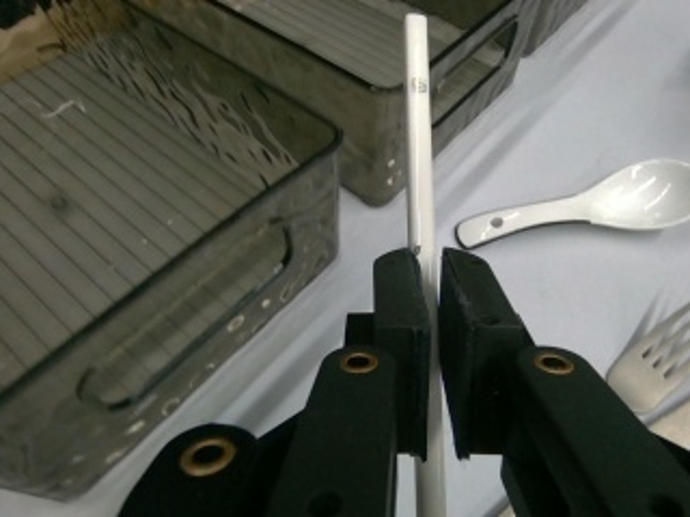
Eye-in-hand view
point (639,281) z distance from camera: 0.224 metres
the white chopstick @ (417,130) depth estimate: 0.127 metres
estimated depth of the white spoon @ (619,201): 0.239 metres
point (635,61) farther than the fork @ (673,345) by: 0.117 metres
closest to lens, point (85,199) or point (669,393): point (669,393)
